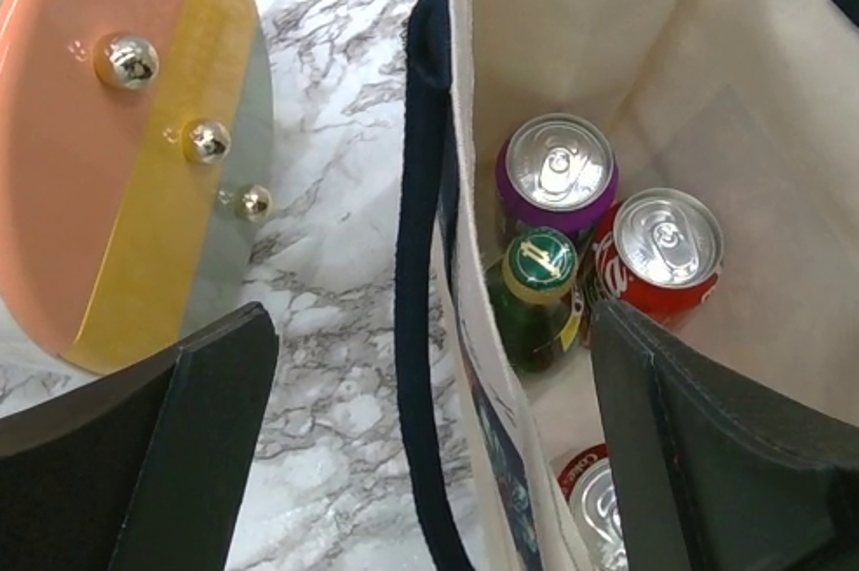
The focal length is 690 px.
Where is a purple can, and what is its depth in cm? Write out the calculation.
Pixel: (556, 166)
Endpoints: (497, 181), (615, 181)
Apparent size = 615 - 497 = 118 px
Real size: about 6.0 cm
Depth = focal length * real size / apparent size = 690 * 6.0 / 118 = 35.1 cm
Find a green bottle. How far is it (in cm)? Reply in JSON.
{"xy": [534, 296], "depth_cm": 25.9}
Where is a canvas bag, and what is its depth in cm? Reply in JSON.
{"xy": [723, 30], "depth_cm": 30.3}
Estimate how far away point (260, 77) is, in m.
0.410
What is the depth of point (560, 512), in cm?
18.7
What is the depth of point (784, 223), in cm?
32.8
